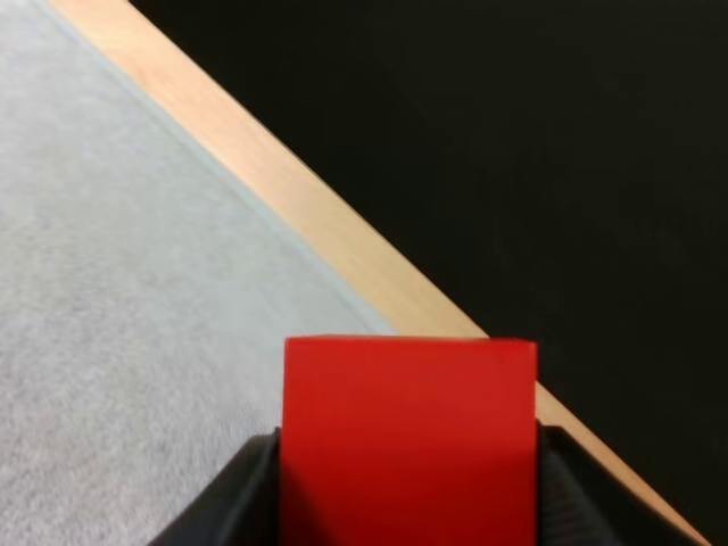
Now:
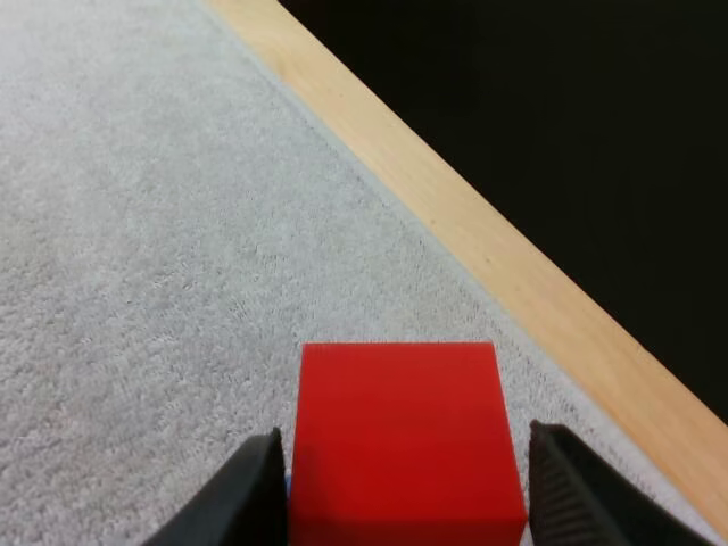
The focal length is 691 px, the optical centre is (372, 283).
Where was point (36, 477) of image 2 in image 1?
[17, 504]
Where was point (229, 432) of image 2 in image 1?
[165, 442]
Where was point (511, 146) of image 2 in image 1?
[360, 141]
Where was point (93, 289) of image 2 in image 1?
[20, 333]
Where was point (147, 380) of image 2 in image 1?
[89, 408]
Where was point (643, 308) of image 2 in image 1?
[472, 281]
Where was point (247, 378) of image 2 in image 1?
[172, 395]
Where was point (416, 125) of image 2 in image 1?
[277, 127]
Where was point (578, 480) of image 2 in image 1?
on the gripper
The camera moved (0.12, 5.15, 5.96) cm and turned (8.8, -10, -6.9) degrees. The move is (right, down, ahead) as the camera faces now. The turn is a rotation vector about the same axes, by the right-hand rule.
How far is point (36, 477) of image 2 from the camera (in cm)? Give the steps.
Same point in image 1: (17, 504)
Lens distortion: small
Without the rotation = (17, 504) rotated by (-8.8, 10, 6.9) degrees = (114, 568)
Disparity in y = 568 - 477 = 91 px
Pixels from centre = 568 - 283 = 285 px
Depth = (focal length * move down - pixels from centre * move ahead) / disparity = (691 * 5.15 - 285 * 5.96) / 91 = (3558.65 - 1698.6) / 91 = 1860.05 / 91 = 20.4 cm
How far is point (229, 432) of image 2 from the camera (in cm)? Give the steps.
Same point in image 1: (165, 442)
Lens distortion: small
Without the rotation = (165, 442) rotated by (-8.8, 10, 6.9) degrees = (261, 530)
Disparity in y = 530 - 432 = 98 px
Pixels from centre = 530 - 283 = 247 px
Depth = (focal length * move down - pixels from centre * move ahead) / disparity = (691 * 5.15 - 247 * 5.96) / 98 = (3558.65 - 1472.12) / 98 = 2086.53 / 98 = 21.3 cm
